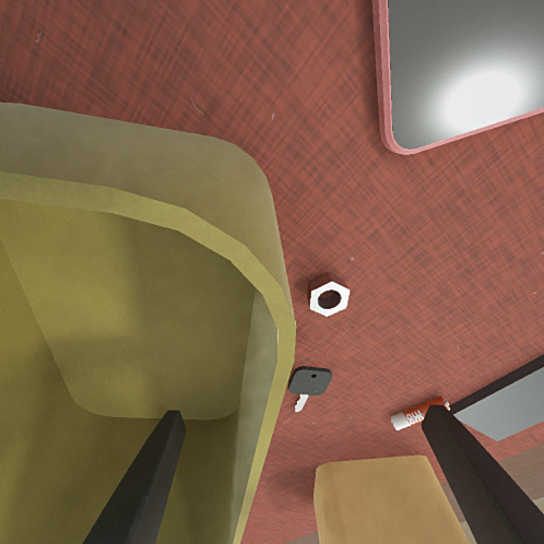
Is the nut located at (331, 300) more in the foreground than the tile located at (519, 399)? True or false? true
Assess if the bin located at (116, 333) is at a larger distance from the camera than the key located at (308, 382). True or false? false
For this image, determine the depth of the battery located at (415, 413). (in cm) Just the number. 19.7
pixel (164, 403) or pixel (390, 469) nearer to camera pixel (164, 403)
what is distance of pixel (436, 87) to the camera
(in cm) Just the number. 9.0
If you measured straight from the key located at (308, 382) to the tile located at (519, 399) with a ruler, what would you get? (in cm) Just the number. 17.0
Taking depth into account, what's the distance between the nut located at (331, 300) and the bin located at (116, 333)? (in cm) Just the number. 12.3
